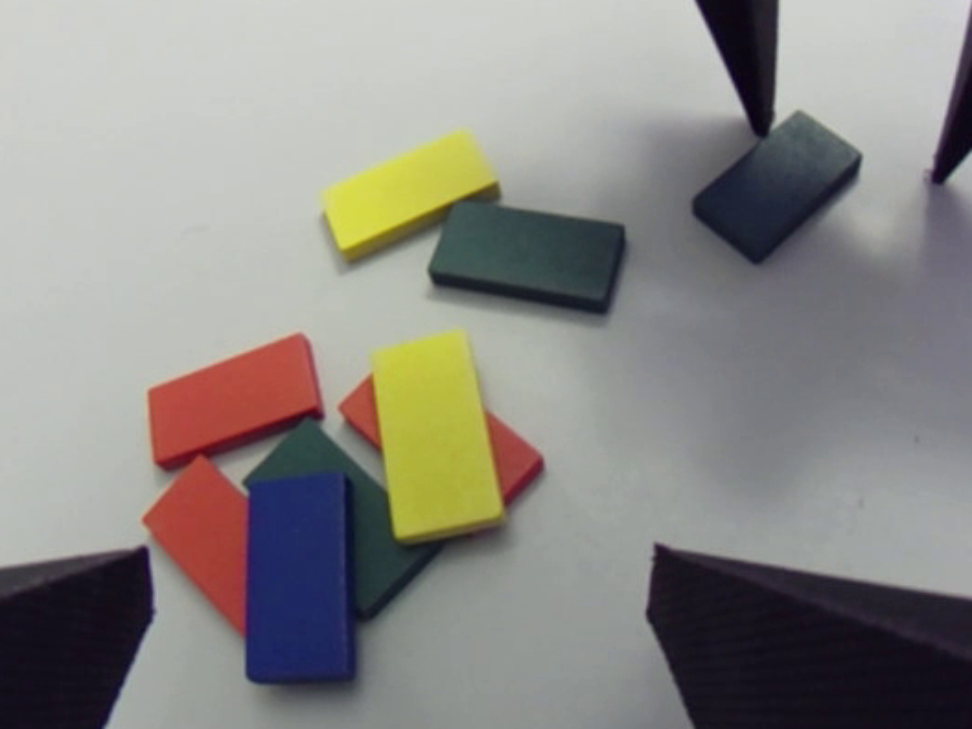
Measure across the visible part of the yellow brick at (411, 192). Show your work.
Physical size ≈ 4.2 cm
Opposite edges: (331, 229), (485, 159)
Size in pixels = √((485 - 331)² + (229 - 159)²) = 169 px
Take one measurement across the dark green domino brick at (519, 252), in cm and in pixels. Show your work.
Physical size ≈ 4.1 cm
Opposite edges: (441, 239), (619, 270)
Size in pixels = √((619 - 441)² + (270 - 239)²) = 181 px
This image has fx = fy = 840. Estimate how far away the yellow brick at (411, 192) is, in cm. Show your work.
Distance from the camera = focal length · physical size / size in pixels = 840 · 4.2 / 169 = 20.9 cm
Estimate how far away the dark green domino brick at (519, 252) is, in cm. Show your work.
Distance from the camera = focal length · physical size / size in pixels = 840 · 4.1 / 181 = 19.0 cm
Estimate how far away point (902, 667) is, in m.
0.05
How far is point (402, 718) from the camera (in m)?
0.15
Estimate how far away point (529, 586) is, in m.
0.16
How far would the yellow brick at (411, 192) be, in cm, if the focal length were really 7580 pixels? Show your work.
Distance from the camera = focal length · physical size / size in pixels = 7580 · 4.2 / 169 = 188.4 cm
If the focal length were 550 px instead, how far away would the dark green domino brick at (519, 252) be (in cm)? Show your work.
Distance from the camera = focal length · physical size / size in pixels = 550 · 4.1 / 181 = 12.5 cm
